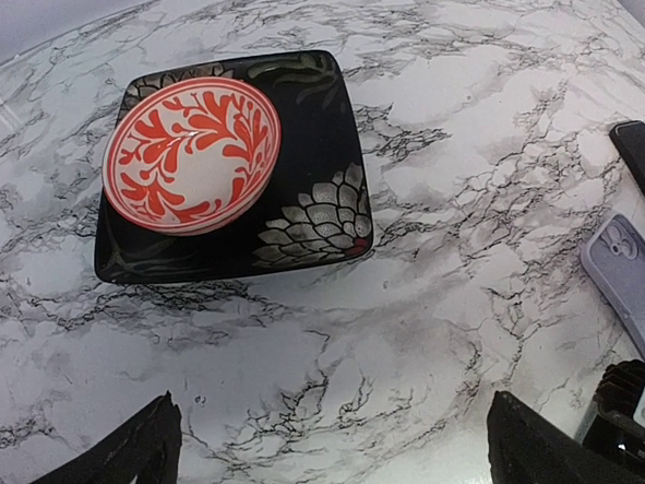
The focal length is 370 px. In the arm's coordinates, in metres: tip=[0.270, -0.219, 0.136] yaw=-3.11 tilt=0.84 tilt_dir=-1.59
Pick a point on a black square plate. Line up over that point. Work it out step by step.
Black square plate: pixel (334, 222)
Going straight down, the gripper lands at: (325, 399)
Gap right in the picture ≈ 0.008 m
Gap up in the picture ≈ 0.113 m
Picture right, in the arm's axes = (cos(yaw), sin(yaw)) = (cos(-3.11), sin(-3.11)) = (-1.000, -0.032)
Picture up, in the arm's axes = (-sin(yaw), cos(yaw)) = (0.032, -1.000)
Move = gap right * picture right + gap up * picture up = 0.008 * (-1.000, -0.032) + 0.113 * (0.032, -1.000) = (-0.004, -0.113) m
Goal = tip + move = (0.270, -0.219) + (-0.004, -0.113) = (0.266, -0.332) m
Length of the move = sqrt((-0.004)^2 + (-0.113)^2) = 0.113 m
Lined up before moving (within 0.02 m)? 0.113 >= 0.02, so no
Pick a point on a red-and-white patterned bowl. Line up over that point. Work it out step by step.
Red-and-white patterned bowl: pixel (192, 154)
Going straight down, the gripper lands at: (325, 399)
Gap right in the picture ≈ -0.095 m
Gap up in the picture ≈ 0.163 m
Picture right, in the arm's axes = (cos(yaw), sin(yaw)) = (cos(-3.11), sin(-3.11)) = (-1.000, -0.032)
Picture up, in the arm's axes = (-sin(yaw), cos(yaw)) = (0.032, -1.000)
Move = gap right * picture right + gap up * picture up = -0.095 * (-1.000, -0.032) + 0.163 * (0.032, -1.000) = (0.100, -0.160) m
Goal = tip + move = (0.270, -0.219) + (0.100, -0.160) = (0.370, -0.379) m
Length of the move = sqrt(0.100^2 + (-0.160)^2) = 0.189 m
Lined up before moving (within 0.02 m)? 0.189 >= 0.02, so no
